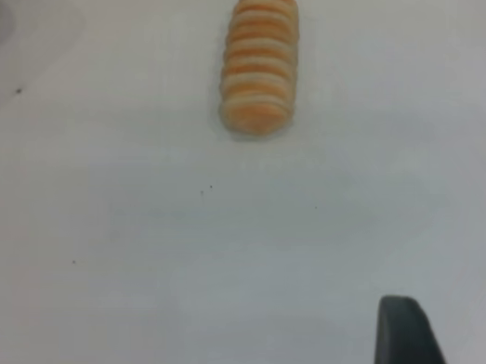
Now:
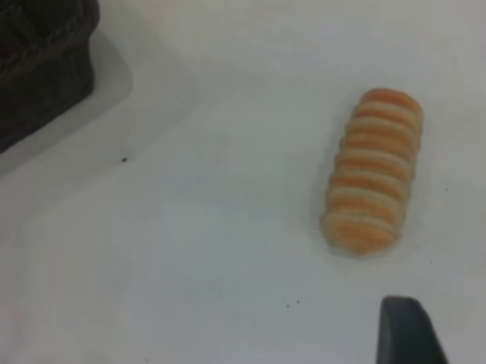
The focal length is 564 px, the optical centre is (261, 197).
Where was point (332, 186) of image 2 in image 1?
[224, 77]
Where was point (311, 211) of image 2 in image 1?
[211, 108]
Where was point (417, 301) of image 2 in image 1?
[318, 167]
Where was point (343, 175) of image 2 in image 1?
[232, 65]
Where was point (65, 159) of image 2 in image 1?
out of view
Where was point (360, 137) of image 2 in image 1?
[242, 30]
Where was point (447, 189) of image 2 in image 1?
[329, 71]
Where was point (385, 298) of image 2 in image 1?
[288, 167]
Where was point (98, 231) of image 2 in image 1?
[4, 159]
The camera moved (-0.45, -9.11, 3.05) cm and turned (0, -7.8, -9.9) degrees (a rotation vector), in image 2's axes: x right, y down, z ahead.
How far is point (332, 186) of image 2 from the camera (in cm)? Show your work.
Same point in image 1: (224, 77)
Lens distortion: small
With the camera's turn undone = (224, 77) rotated by (0, 7.8, 9.9) degrees = (322, 79)
Parallax in y = 79 - 186 = -107 px
Pixels from centre = 79 - 197 = -118 px
Depth = (focal length × move down - pixels from centre × move ahead) / parallax = (564 × (-9.11) - (-118) × 3.05) / (-107) = (-5138.04 - (-359.9)) / (-107) = -4778.14 / (-107) = 44.7 cm
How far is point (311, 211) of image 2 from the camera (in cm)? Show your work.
Same point in image 1: (211, 108)
Lens distortion: small
With the camera's turn undone = (211, 108) rotated by (0, 7.8, 9.9) degrees = (304, 107)
Parallax in y = 107 - 211 = -104 px
Pixels from centre = 107 - 197 = -90 px
Depth = (focal length × move down - pixels from centre × move ahead) / parallax = (564 × (-9.11) - (-90) × 3.05) / (-104) = (-5138.04 - (-274.5)) / (-104) = -4863.54 / (-104) = 46.8 cm
